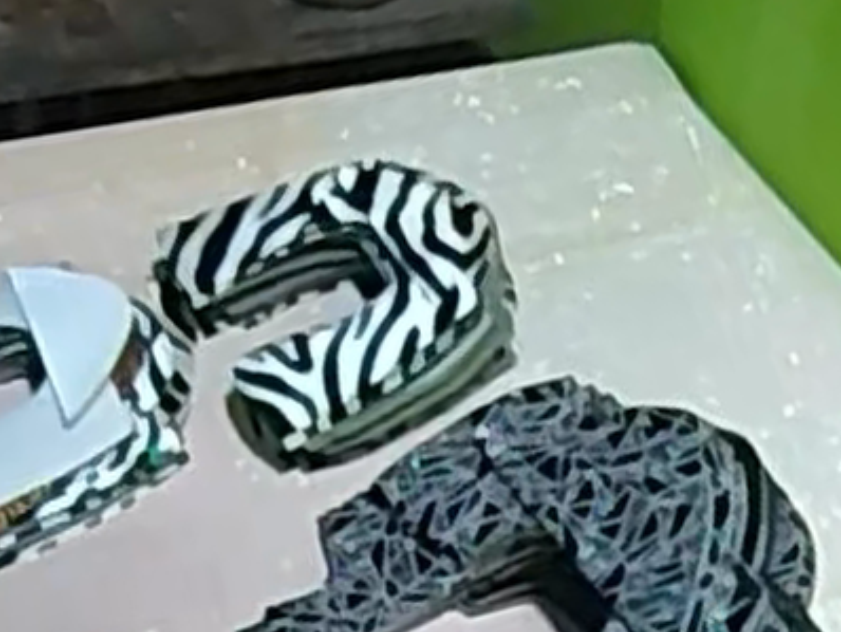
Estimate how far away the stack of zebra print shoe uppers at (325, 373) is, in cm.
83.9
